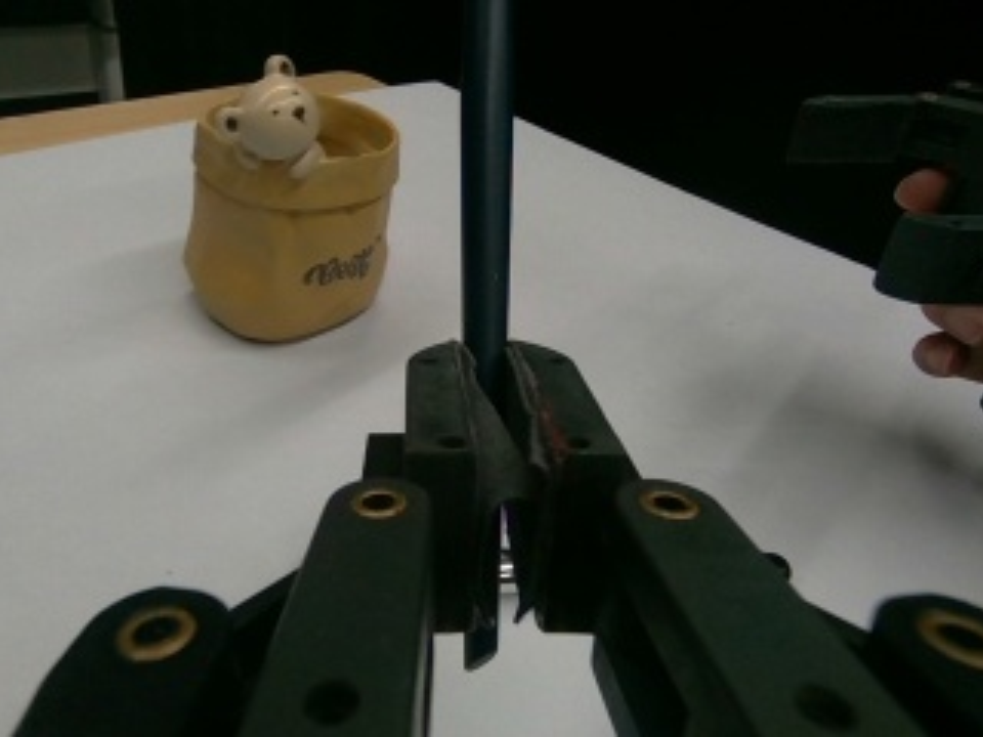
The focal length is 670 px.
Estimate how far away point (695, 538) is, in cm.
6.5
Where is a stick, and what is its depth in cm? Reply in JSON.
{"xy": [489, 185], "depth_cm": 8.5}
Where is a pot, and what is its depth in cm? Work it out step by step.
Pixel: (293, 216)
Endpoints: (281, 341), (301, 83)
Apparent span = sqrt((301 - 281)^2 + (341 - 83)^2) = 259 px
Real span: about 9.8 cm
Distance from the camera = focal length * real span / apparent span = 670 * 9.8 / 259 = 25.4 cm
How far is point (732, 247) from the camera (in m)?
0.424
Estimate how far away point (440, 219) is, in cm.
38.7
